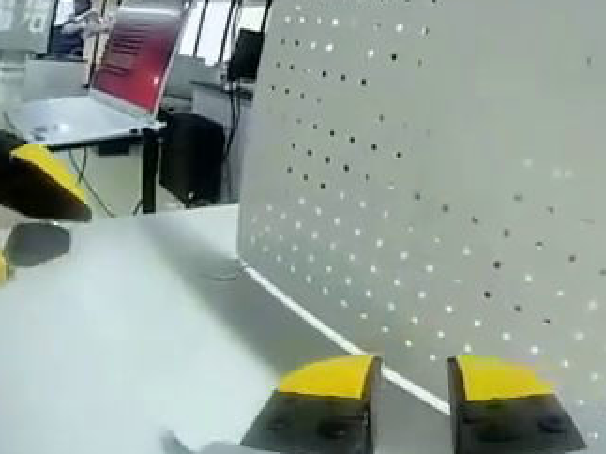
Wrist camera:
the point at <372, 393> depth from viewpoint:
0.094 metres
the open laptop at <113, 85> depth from viewpoint:
0.751 metres
the point at <276, 145> depth from viewpoint:
0.424 metres
the point at <201, 385> depth from viewpoint:
0.319 metres
the point at <211, 184> depth from viewpoint:
2.667 metres
the point at <244, 383> depth from viewpoint:
0.330 metres
d(the open laptop at <113, 85>, the point at <211, 184>):
1.928 metres
the point at <357, 308> z-depth:
0.370 metres
